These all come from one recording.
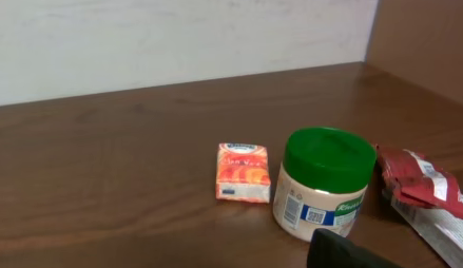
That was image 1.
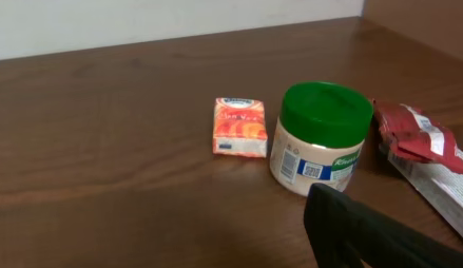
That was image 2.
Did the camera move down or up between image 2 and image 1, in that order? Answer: up
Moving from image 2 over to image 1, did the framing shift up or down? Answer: up
